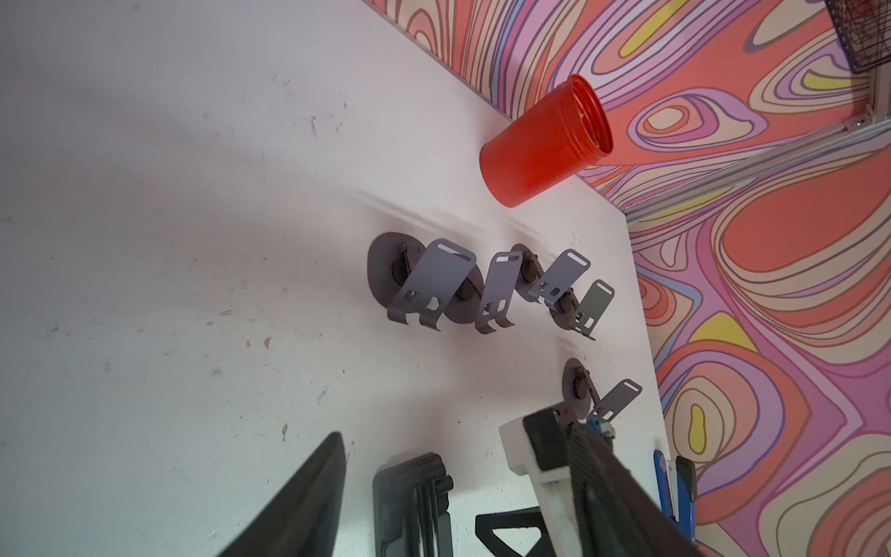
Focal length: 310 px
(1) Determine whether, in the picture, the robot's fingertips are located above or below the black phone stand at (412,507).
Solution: above
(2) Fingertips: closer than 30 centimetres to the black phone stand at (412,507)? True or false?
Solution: true
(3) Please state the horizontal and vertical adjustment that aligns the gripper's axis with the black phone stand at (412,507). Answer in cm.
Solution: 2.9 to the left, 19.1 down
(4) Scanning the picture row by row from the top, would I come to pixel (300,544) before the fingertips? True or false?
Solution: false
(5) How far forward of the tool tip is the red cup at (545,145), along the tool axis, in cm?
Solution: 36.7
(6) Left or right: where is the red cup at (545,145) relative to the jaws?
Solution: right
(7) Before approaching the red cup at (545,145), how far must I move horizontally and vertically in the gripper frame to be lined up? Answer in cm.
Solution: 12.7 to the right, 4.5 up
